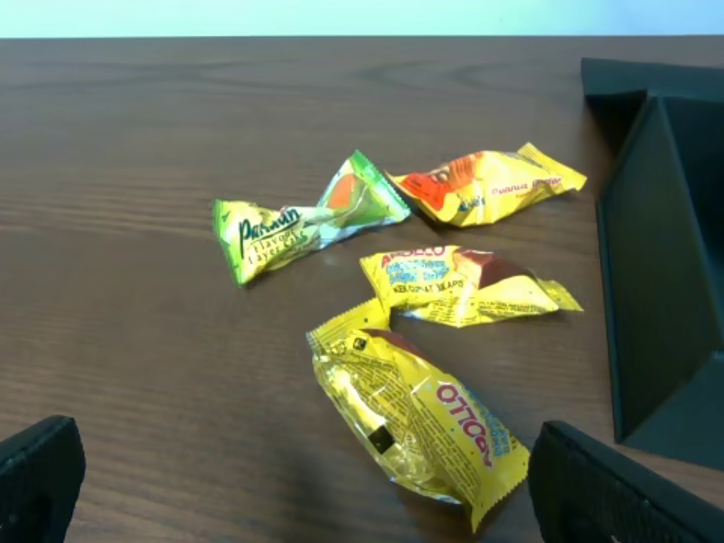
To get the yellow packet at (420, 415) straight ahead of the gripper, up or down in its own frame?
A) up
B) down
B) down
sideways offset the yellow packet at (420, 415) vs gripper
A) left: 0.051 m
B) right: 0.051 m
B) right: 0.051 m
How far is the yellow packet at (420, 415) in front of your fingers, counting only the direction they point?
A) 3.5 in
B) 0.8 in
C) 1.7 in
A) 3.5 in
